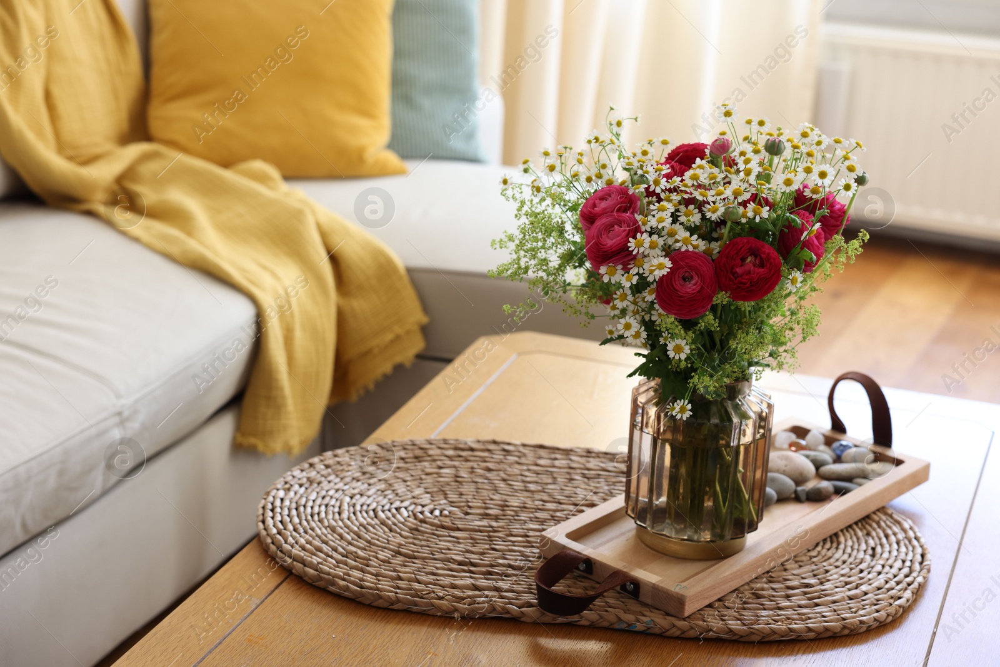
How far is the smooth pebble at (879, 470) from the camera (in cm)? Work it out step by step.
Opposite edges: (866, 470), (894, 467)
True size ≈ 2.9 cm
Apparent size = √((894 - 866)² + (470 - 467)²) = 28 px
Focal length ≈ 2130 px
Distance = focal length · true size / apparent size = 2130 · 2.9 / 28 = 220.6 cm
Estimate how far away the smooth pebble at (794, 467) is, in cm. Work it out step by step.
Opposite edges: (769, 456), (814, 476)
True size ≈ 5.0 cm
Apparent size = √((814 - 769)² + (476 - 456)²) = 49 px
Distance = focal length · true size / apparent size = 2130 · 5.0 / 49 = 217.3 cm
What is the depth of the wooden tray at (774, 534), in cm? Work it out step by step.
Opposite edges: (539, 551), (929, 477)
True size ≈ 37.0 cm
Apparent size = √((929 - 539)² + (551 - 477)²) = 397 px
Distance = focal length · true size / apparent size = 2130 · 37.0 / 397 = 198.5 cm
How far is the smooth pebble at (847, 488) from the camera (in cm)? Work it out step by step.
Opposite edges: (831, 483), (860, 485)
True size ≈ 2.9 cm
Apparent size = √((860 - 831)² + (485 - 483)²) = 29 px
Distance = focal length · true size / apparent size = 2130 · 2.9 / 29 = 213.0 cm
